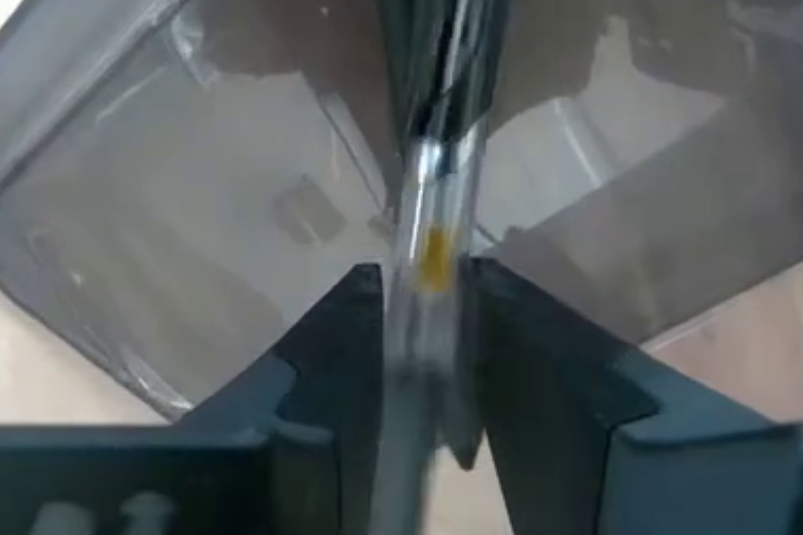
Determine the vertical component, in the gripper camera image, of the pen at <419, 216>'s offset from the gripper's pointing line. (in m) up 0.014 m
